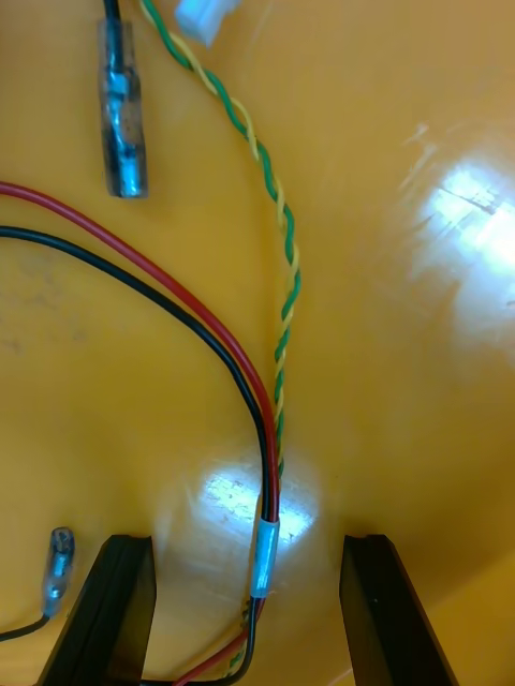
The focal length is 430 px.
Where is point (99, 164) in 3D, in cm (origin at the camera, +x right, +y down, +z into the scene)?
(-2.3, -2.8, 6.5)

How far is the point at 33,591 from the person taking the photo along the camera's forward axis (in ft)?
0.343

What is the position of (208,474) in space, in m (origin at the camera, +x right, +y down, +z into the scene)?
(-0.009, 0.028, 0.091)

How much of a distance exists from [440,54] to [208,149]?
36 mm

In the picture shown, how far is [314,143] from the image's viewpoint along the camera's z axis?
65mm

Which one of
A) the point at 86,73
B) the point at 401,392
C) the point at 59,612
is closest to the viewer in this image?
the point at 86,73

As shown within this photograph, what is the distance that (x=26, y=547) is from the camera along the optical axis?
3.88 inches

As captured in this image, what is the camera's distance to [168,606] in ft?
0.358

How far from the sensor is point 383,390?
84 mm

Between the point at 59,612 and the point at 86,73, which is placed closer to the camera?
the point at 86,73

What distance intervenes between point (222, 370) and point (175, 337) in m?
0.011

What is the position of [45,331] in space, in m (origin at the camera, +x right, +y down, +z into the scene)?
(-0.037, -0.002, 0.077)

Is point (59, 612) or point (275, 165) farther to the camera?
point (59, 612)

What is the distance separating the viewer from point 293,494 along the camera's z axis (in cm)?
9.5

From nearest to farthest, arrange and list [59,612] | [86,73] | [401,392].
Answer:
[86,73], [401,392], [59,612]

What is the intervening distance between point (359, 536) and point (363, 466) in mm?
21

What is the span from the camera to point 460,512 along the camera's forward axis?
0.099m

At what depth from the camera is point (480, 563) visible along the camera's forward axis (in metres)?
0.106

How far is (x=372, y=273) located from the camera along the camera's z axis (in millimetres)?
74

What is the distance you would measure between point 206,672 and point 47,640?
46mm

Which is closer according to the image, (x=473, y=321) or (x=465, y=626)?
(x=473, y=321)

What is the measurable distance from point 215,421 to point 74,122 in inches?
2.26
